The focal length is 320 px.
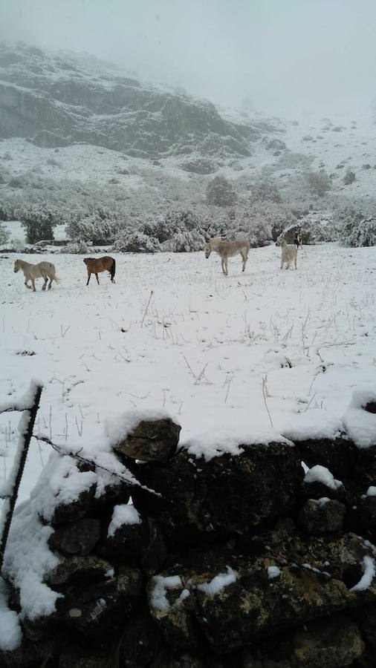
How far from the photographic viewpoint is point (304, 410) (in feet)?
15.1

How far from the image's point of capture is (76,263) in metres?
17.6

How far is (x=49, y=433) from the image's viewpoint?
4344 millimetres

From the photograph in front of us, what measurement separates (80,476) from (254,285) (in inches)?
429

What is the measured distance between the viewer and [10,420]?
4.69 m

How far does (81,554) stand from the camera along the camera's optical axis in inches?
83.1

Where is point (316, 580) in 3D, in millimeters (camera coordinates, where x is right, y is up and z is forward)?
(906, -1741, 2268)

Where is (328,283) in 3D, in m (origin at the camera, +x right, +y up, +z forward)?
(5.12, 1.83, 11.67)

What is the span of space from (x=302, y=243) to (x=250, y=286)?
496 inches

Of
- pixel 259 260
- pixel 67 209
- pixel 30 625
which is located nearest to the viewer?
pixel 30 625

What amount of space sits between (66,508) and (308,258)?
59.1ft

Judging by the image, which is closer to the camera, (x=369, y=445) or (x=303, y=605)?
(x=303, y=605)

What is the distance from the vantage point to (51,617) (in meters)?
1.93

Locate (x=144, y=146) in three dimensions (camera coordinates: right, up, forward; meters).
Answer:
(-9.79, 42.26, 72.25)

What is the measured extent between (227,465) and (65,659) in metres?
1.52

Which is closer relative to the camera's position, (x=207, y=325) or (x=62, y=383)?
(x=62, y=383)

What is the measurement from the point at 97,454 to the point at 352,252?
19133mm

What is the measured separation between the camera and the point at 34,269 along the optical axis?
13.0m

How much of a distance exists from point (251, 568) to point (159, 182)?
178 ft

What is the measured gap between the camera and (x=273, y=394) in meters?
5.11

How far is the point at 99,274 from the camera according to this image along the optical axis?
16.3m

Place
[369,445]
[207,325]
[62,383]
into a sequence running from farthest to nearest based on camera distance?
[207,325] > [62,383] > [369,445]

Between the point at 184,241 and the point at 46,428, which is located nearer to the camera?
the point at 46,428
